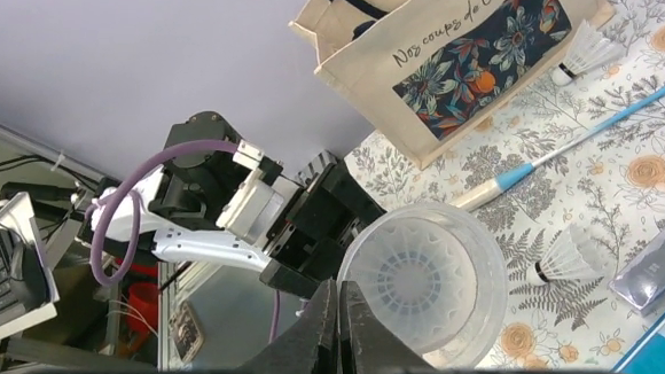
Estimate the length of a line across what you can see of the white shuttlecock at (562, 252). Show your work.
Actual size ≈ 4.8 cm
Edges: (560, 234), (566, 279)
Apparent size = √((566 - 560)² + (279 - 234)²) = 45 px
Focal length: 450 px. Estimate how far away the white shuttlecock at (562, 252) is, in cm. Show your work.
Distance = focal length × actual size / apparent size = 450 × 4.8 / 45 = 48.0 cm
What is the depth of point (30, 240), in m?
0.685
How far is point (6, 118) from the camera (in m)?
0.702
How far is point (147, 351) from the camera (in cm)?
272.1
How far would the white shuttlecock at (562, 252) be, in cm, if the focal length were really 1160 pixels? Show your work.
Distance = focal length × actual size / apparent size = 1160 × 4.8 / 45 = 123.7 cm
